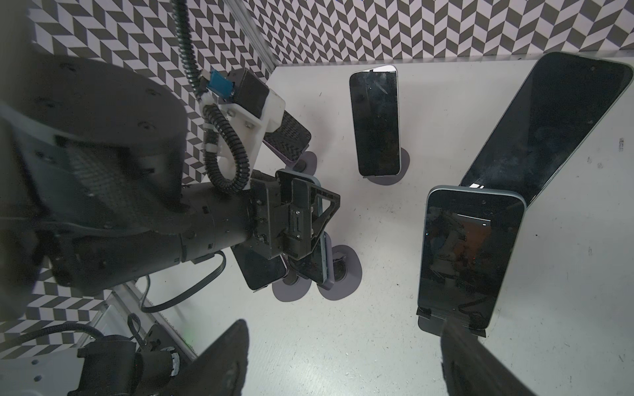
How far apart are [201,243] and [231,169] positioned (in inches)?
2.39

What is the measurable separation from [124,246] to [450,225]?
0.236 meters

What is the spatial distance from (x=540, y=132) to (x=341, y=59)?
51.1 centimetres

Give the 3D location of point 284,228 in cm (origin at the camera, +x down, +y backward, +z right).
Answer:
(1.8, -19.8, -4.2)

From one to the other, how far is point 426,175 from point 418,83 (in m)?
0.220

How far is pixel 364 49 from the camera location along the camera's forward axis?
1.769 feet

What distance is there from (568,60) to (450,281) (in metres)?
0.221

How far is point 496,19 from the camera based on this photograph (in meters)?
0.389

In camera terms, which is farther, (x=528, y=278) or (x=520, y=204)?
(x=528, y=278)

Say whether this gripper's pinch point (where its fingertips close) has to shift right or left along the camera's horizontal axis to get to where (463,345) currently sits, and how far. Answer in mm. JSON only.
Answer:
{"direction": "right", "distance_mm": 42}

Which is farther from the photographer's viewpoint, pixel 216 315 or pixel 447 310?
pixel 216 315

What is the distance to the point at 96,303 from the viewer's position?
0.518m

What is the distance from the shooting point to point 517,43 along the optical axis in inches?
15.79

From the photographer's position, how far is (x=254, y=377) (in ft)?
1.130

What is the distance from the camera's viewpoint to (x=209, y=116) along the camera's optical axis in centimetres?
15.1

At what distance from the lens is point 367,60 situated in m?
0.560

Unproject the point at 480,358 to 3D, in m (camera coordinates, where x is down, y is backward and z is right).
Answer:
(0.042, -0.066, 0.044)

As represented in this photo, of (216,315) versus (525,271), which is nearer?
(525,271)

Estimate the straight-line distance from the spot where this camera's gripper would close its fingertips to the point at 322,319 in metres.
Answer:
0.274

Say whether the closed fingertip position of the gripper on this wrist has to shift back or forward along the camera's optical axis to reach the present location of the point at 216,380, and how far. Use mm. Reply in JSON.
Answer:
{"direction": "back", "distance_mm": 27}

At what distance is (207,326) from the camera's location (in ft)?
1.352

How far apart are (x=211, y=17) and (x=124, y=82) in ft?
2.208

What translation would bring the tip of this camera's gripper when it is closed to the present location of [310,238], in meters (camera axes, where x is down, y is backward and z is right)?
(-0.023, -0.107, -0.019)

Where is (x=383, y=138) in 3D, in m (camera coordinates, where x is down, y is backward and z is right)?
(-0.098, -0.344, 0.082)

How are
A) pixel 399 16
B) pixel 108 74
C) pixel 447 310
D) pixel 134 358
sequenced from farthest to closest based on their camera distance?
1. pixel 399 16
2. pixel 134 358
3. pixel 447 310
4. pixel 108 74

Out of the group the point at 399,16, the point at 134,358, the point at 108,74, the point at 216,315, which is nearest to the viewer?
the point at 108,74

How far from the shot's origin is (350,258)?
1.212ft
